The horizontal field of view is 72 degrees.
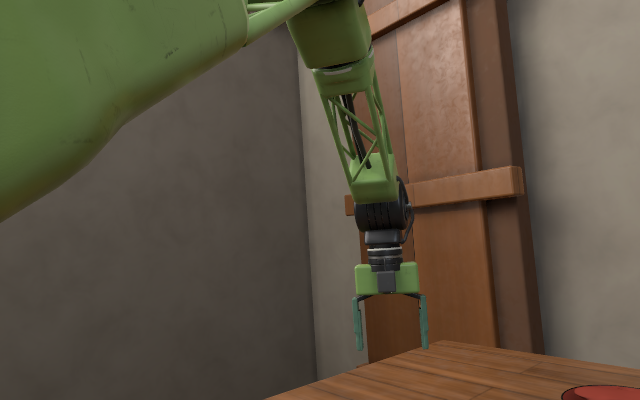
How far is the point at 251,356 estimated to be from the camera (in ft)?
6.73

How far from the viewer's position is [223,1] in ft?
0.64

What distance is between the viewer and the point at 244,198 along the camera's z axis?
6.968 feet

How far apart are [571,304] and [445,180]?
54.0 centimetres

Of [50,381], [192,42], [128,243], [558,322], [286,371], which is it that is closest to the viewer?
[192,42]

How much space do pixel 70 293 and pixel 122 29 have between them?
5.733 feet

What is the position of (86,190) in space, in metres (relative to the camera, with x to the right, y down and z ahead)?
(-0.892, -0.036, 1.680)

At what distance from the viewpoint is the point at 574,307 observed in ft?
4.44

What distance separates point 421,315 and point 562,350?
2.888 ft

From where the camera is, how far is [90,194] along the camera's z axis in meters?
1.69

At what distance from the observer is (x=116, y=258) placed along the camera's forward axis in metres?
1.72

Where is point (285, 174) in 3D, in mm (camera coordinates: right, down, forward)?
(-180, -133, 2299)

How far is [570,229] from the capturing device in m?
1.37

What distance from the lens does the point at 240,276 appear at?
2.06 m

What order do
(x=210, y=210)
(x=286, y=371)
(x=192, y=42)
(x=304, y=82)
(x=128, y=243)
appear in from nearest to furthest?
(x=192, y=42)
(x=128, y=243)
(x=210, y=210)
(x=286, y=371)
(x=304, y=82)

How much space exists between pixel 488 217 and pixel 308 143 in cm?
116.9

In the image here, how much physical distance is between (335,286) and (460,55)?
1.22 meters

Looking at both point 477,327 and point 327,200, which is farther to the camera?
point 327,200

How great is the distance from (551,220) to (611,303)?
0.29 meters

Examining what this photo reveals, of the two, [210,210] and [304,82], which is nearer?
[210,210]

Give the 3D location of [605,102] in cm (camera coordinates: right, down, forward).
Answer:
(84.2, -28.7, 129.7)

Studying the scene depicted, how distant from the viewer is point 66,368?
1.57 metres

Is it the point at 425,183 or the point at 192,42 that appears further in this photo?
the point at 425,183
